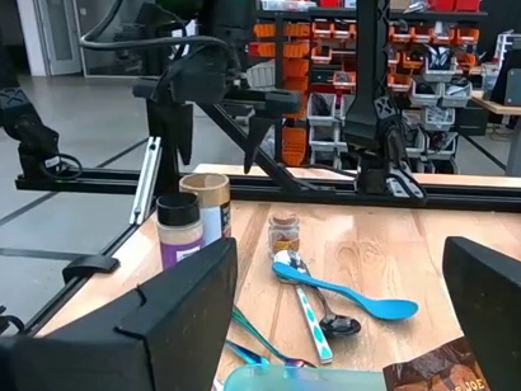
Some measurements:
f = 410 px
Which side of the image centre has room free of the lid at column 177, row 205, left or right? Right.
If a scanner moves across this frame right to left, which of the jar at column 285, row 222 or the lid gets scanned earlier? The jar.
